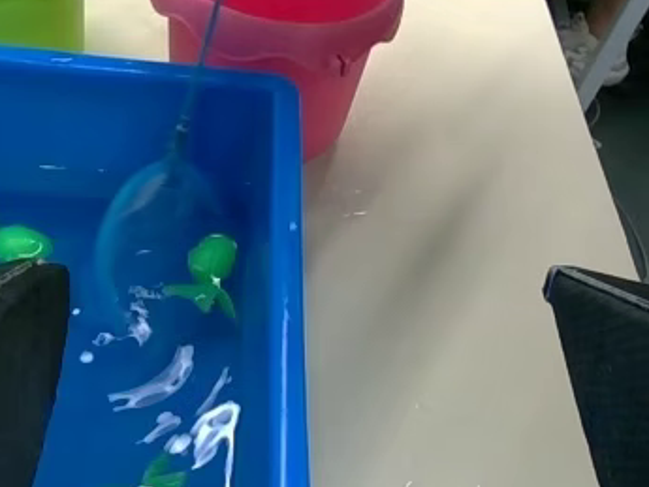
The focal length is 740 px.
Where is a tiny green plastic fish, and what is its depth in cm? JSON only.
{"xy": [209, 262], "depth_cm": 28.3}
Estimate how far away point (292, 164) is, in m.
0.258
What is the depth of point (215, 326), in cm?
27.7
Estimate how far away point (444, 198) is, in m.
0.380
